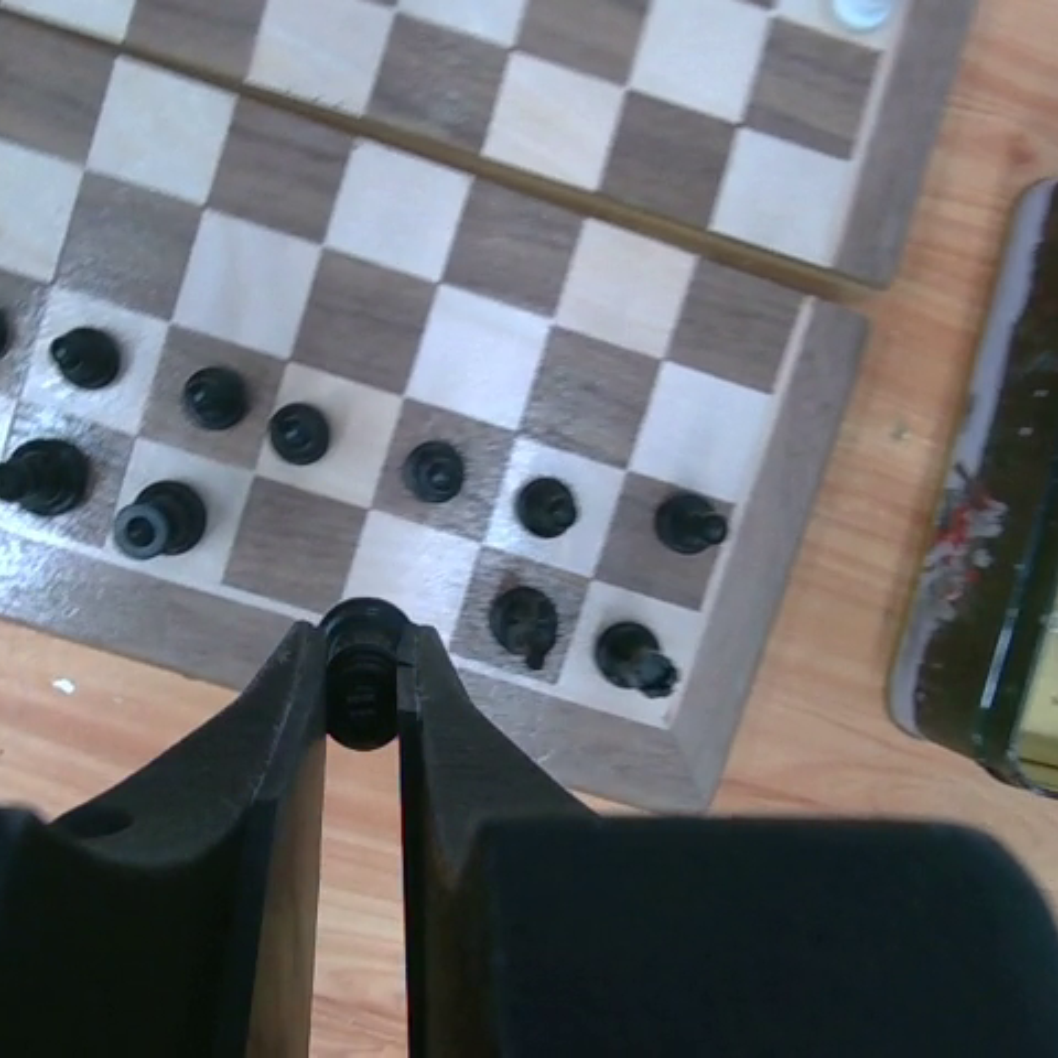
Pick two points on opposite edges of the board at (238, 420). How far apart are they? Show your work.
True size: about 14.2 cm
Endpoints: (164, 665), (328, 127)
Size in pixels = sqrt((328 - 164)^2 + (665 - 127)^2) = 562 px
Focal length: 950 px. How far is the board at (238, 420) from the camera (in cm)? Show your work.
Distance from the camera = focal length * true size / size in pixels = 950 * 14.2 / 562 = 24.0 cm
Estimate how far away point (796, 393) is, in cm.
24.8
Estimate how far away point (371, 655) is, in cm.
12.7
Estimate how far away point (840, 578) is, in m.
0.280
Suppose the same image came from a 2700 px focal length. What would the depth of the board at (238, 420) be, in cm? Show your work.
Distance from the camera = focal length * true size / size in pixels = 2700 * 14.2 / 562 = 68.2 cm
